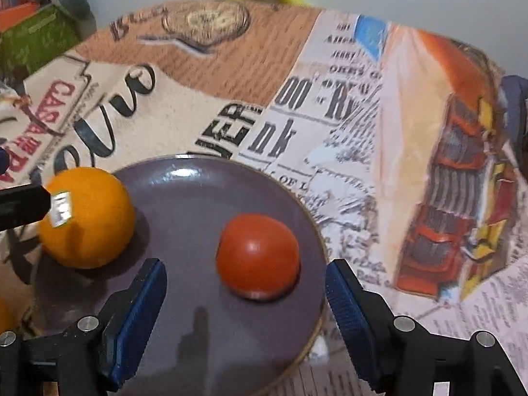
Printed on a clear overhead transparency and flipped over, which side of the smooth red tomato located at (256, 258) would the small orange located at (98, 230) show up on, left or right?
Right

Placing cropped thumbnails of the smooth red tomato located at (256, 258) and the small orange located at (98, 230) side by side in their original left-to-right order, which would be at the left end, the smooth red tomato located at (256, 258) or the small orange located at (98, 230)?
The small orange

